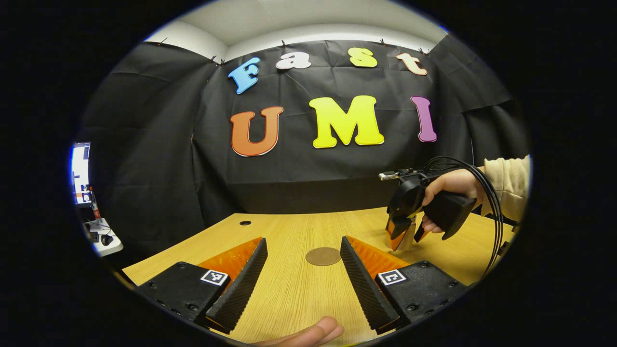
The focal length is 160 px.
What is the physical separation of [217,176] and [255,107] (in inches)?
18.72

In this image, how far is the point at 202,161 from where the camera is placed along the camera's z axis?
71.0cm

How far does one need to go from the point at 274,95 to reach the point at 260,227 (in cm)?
76.9

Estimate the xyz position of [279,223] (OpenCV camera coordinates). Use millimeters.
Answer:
(-114, 226, 620)

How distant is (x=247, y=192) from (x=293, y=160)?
29.8 centimetres

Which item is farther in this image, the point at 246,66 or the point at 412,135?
the point at 246,66

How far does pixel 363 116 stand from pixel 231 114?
0.726 meters

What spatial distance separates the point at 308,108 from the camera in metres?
0.720

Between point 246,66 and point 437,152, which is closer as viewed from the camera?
point 437,152

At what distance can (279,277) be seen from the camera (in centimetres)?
25.9

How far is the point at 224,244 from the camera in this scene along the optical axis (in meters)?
0.405

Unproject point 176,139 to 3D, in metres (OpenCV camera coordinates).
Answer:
(-0.684, -0.225, 0.576)

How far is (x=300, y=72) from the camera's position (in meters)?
0.718

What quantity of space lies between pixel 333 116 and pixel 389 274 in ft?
2.504

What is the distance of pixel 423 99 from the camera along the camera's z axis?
58.5 centimetres

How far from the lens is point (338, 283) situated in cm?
23.2

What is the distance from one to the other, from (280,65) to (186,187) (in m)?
0.993

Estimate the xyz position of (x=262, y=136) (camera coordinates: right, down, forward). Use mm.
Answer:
(-222, -236, 737)

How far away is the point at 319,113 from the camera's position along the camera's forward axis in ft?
2.335

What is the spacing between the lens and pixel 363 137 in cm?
69.4
